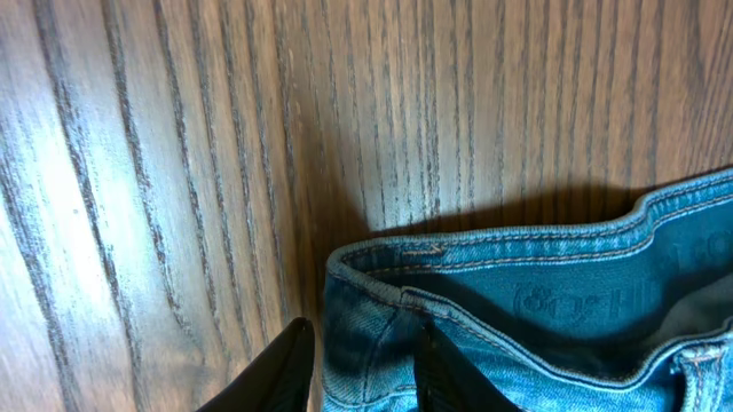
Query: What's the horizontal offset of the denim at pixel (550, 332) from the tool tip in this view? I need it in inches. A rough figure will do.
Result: 2 right
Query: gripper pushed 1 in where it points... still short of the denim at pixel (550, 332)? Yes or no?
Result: No.
